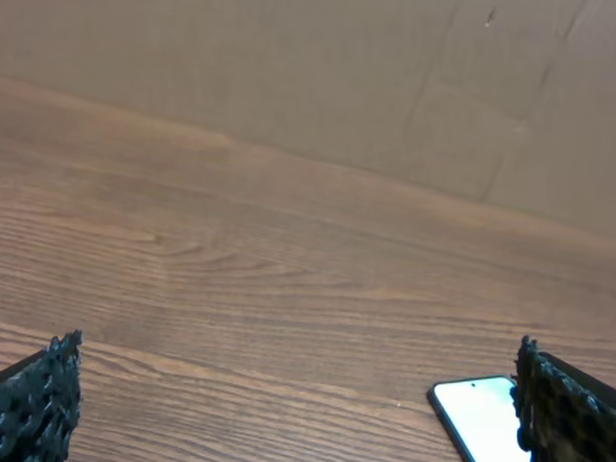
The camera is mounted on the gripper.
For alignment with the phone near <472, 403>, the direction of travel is right.
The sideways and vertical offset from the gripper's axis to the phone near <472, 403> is 119 mm to the right and 190 mm down.
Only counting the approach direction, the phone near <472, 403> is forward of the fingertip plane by 156 mm.
